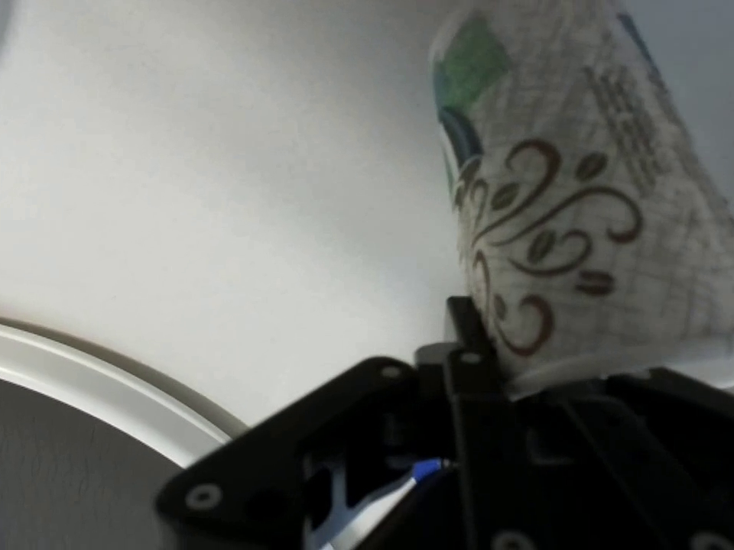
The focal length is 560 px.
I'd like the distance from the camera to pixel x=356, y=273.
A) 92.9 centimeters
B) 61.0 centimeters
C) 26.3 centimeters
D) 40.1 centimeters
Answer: C)
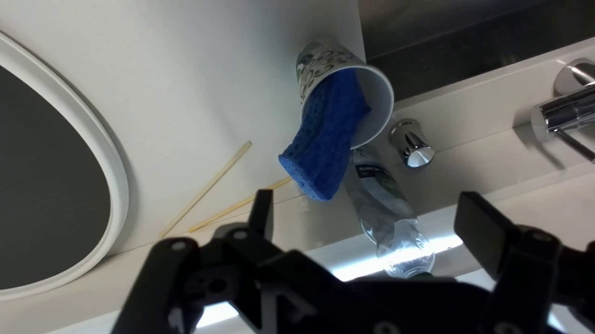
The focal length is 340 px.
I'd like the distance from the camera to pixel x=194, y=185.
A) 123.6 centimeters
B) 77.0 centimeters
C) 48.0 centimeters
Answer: C)
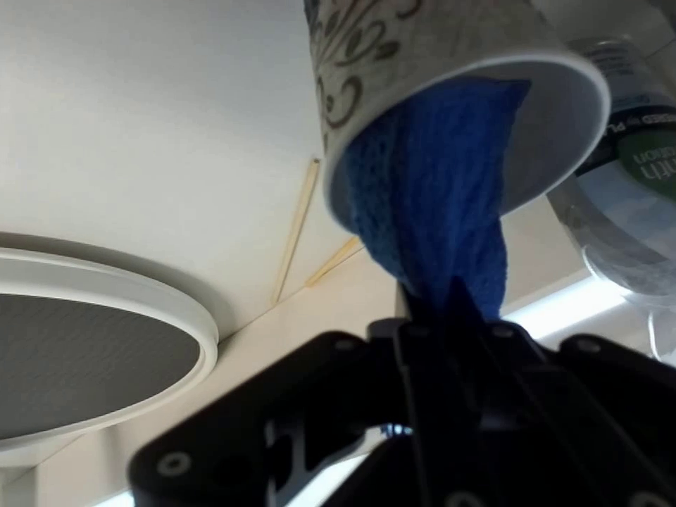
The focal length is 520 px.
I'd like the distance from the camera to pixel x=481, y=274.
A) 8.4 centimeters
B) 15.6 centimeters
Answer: B)
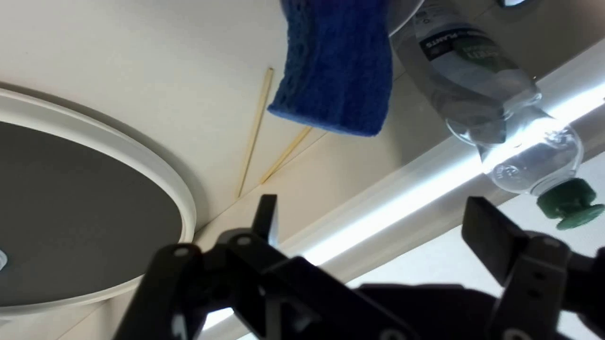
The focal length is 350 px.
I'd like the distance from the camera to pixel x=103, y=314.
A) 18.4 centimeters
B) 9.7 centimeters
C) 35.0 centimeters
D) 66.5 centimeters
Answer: D)
